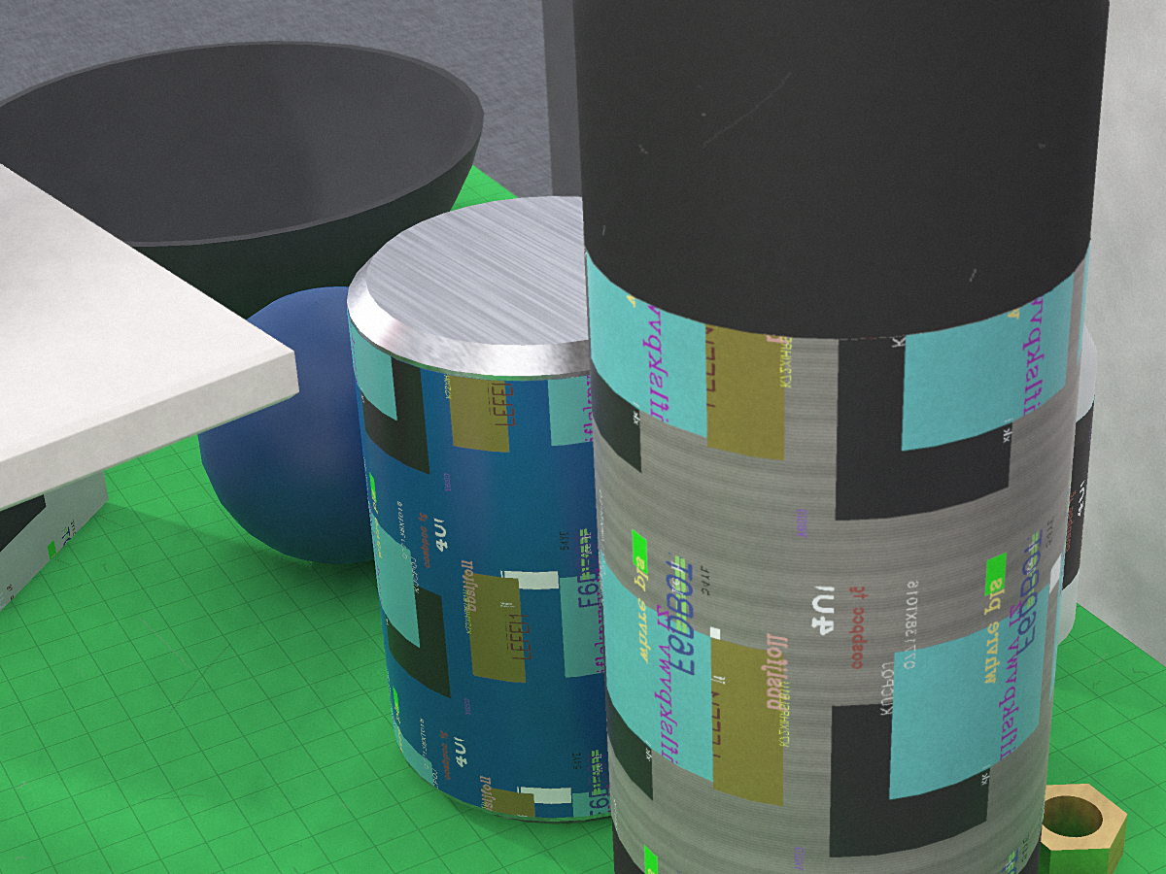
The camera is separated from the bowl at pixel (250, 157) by 70 centimeters.
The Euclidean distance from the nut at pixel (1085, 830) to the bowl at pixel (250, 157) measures 39 centimeters.
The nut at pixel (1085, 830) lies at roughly 42 centimeters from the camera.
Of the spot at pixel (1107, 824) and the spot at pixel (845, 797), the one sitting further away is the spot at pixel (1107, 824).
